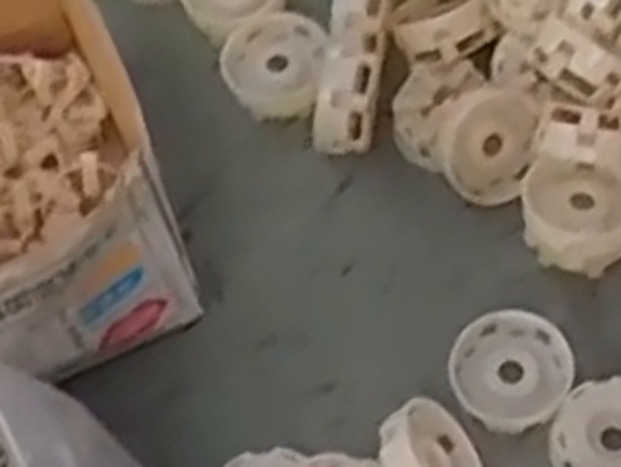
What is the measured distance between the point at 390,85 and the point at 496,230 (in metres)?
0.117

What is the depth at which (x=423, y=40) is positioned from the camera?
0.805 meters

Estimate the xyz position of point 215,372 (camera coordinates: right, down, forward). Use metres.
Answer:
(-0.055, 0.081, 0.757)

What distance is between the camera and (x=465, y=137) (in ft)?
2.483

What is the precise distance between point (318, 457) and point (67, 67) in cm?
30.6

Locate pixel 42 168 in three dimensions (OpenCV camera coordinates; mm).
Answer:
(-159, -39, 792)

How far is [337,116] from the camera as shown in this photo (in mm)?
764

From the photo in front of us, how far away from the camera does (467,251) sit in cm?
77.9

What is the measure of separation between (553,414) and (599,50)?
20.5cm

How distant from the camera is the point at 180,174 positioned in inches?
32.76

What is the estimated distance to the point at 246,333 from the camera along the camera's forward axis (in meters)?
0.768

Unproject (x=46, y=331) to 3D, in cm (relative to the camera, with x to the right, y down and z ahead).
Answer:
(-13.5, 5.1, 67.8)

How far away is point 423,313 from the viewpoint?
0.745 metres

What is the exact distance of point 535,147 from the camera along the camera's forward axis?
2.495ft

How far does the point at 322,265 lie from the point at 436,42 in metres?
0.156

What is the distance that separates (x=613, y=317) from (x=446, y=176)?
129 millimetres

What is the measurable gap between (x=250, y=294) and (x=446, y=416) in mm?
155

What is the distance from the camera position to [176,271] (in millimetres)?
723
